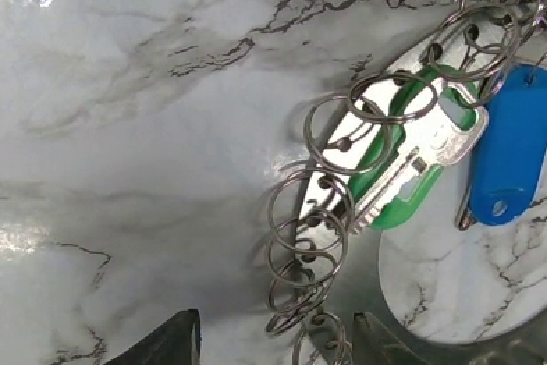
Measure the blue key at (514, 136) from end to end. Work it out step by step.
Real size ≈ 4.8 cm
Edges: (492, 224), (532, 65)
Size in pixels = √((532 − 492)² + (224 − 65)²) = 164 px
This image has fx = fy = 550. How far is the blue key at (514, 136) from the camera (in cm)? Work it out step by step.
Depth = focal length × real size ÷ size in pixels = 550 × 4.8 ÷ 164 = 16.1 cm
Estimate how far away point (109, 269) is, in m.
0.15
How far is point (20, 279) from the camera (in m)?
0.14
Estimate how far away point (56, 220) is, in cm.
13.8
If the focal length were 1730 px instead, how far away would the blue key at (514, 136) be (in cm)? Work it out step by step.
Depth = focal length × real size ÷ size in pixels = 1730 × 4.8 ÷ 164 = 50.6 cm
